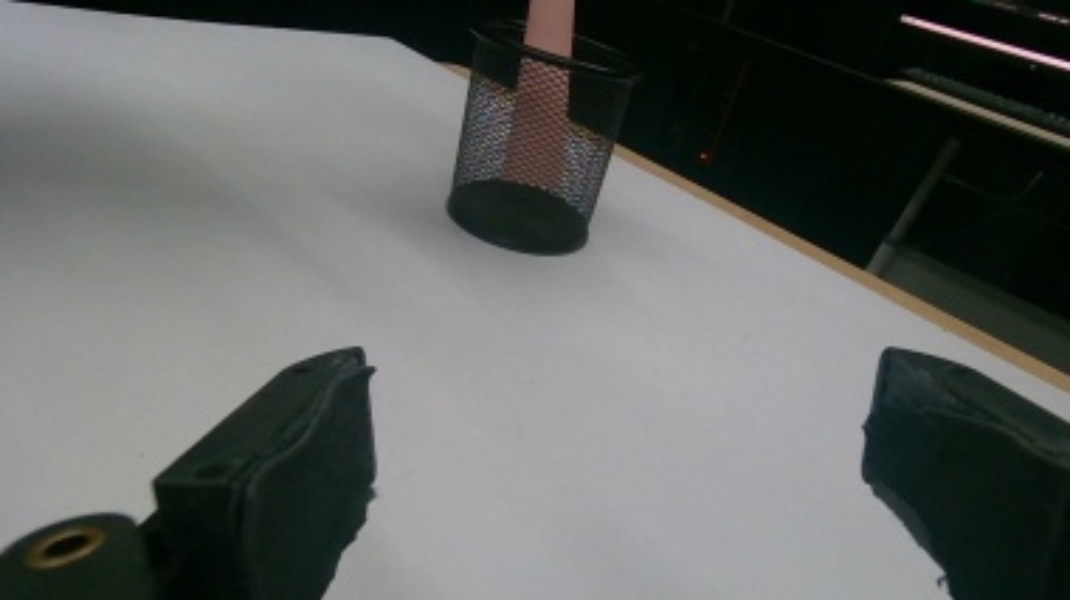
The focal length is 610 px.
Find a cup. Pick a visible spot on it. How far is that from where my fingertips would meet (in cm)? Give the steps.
Where the fingertips would meet: pixel (616, 373), depth ~ 11.2 cm
Cup: pixel (544, 102), depth ~ 28.7 cm
Ahead = object depth - fingertip depth = 28.7 - 11.2 = 17.5 cm
Right of the fingertips ~ -1.9 cm
Down from the fingertips ~ -11.7 cm
Distance = sqrt(ahead**2 + right**2 + down**2) = sqrt(17.5**2 + (-1.9)**2 + (-11.7)**2) = 21.1 cm
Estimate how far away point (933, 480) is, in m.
0.08
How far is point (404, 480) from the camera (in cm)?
18.3
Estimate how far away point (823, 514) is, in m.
0.22
